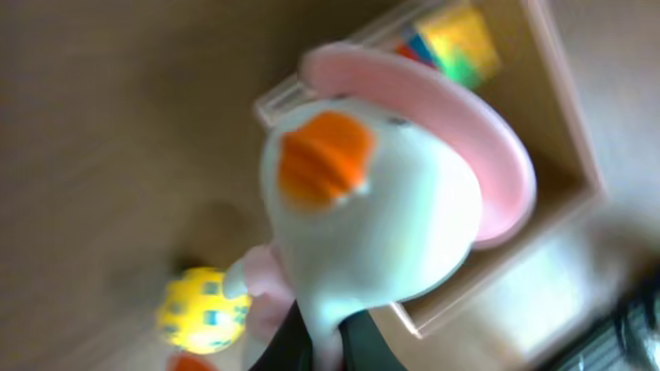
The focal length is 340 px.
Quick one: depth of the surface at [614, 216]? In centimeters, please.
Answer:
40.8cm
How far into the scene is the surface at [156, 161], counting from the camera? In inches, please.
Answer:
10.7in
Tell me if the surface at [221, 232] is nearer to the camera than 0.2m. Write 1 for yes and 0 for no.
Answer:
0
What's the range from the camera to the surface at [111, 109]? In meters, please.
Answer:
0.257m
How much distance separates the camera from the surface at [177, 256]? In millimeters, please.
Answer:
289mm
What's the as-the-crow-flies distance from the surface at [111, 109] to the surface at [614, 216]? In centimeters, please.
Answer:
54.8cm
